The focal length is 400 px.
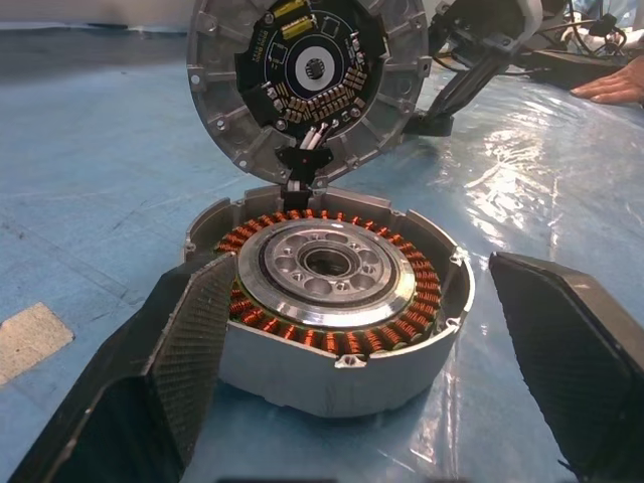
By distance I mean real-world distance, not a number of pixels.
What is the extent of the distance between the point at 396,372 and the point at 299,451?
0.109 ft

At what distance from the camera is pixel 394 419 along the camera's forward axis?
4.52 inches

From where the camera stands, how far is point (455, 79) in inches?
12.47

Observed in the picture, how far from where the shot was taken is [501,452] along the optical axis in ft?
0.35

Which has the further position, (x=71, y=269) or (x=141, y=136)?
(x=141, y=136)

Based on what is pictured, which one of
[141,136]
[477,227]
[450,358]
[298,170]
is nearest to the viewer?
[450,358]

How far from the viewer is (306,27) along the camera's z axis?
14.1 centimetres

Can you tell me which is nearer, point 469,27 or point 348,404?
point 348,404

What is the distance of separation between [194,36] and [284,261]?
0.258ft

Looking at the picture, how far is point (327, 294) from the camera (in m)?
0.12

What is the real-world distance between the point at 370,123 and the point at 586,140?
1.246 feet

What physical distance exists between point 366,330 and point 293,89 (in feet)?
0.31

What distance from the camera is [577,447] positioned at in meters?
0.07

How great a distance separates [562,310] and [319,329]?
5.9cm

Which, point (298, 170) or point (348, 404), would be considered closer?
point (348, 404)

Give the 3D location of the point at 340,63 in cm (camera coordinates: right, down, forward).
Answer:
(0.6, -6.6, 14.5)

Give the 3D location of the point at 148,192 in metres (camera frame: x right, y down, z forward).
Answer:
(-0.092, -0.027, 0.209)

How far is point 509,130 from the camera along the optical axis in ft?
1.35

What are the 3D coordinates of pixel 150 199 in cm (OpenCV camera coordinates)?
(-8.9, -2.3, 20.3)

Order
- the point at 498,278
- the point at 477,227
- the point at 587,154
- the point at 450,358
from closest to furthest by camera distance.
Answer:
the point at 498,278 < the point at 450,358 < the point at 477,227 < the point at 587,154

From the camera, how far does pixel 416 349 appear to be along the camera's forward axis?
3.83 inches

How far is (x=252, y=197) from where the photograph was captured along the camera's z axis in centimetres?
15.5

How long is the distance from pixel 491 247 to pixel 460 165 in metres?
0.12
